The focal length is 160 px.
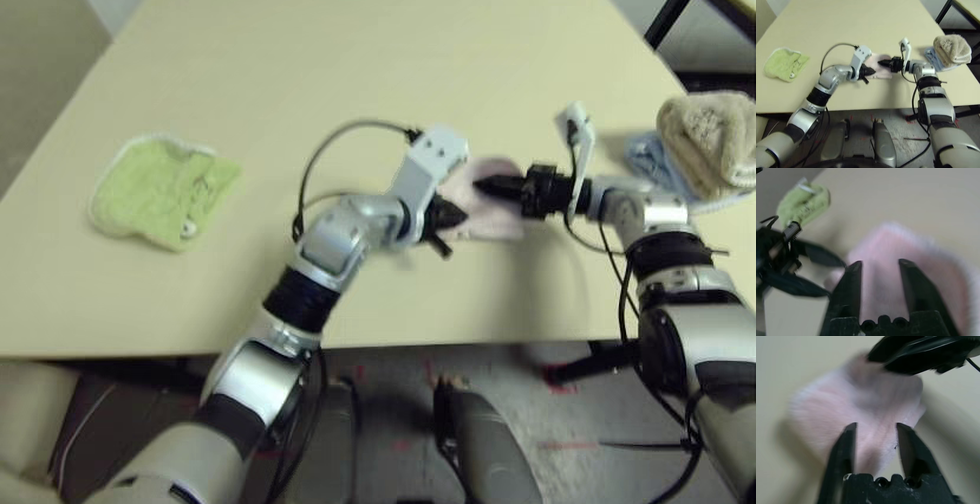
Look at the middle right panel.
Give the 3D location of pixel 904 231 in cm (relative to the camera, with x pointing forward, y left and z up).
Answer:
(20.9, -4.8, 2.8)

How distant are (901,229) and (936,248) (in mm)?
57

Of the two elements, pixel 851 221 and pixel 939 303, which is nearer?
pixel 939 303

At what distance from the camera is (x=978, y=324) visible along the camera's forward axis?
123 mm

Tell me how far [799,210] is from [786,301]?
246 millimetres

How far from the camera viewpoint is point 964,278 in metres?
0.146

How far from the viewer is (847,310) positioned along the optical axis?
3.08 inches

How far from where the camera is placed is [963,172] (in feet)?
0.765

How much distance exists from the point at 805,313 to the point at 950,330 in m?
0.183

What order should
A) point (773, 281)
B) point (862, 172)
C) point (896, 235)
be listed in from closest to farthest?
1. point (773, 281)
2. point (896, 235)
3. point (862, 172)

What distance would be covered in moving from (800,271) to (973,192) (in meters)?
0.279

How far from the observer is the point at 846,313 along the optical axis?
7.7 cm

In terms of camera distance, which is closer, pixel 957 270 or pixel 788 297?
pixel 957 270

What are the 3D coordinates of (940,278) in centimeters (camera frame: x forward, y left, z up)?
(15.4, -7.1, -2.6)

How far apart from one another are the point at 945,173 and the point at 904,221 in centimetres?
11.1

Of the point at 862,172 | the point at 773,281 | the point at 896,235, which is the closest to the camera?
the point at 773,281

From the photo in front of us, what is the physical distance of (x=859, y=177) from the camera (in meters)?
0.360

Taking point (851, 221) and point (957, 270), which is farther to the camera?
point (851, 221)

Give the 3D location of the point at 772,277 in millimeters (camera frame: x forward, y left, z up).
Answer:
(148, 95, -25)

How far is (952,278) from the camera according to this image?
0.491ft

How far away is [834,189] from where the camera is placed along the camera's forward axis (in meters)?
0.376

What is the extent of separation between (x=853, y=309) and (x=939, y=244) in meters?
0.137

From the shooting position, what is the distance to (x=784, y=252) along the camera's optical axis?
0.557ft
